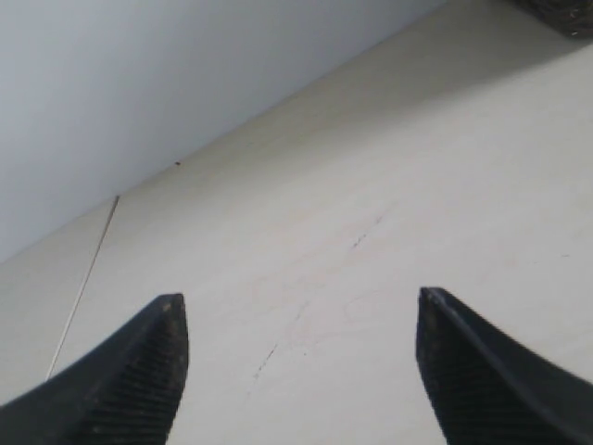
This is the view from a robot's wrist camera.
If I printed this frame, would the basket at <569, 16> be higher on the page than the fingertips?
yes
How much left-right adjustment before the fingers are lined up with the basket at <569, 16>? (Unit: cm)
right by 24.5
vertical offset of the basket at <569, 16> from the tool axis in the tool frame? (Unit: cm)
up by 8.3
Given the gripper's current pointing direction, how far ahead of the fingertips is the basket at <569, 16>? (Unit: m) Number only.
0.346
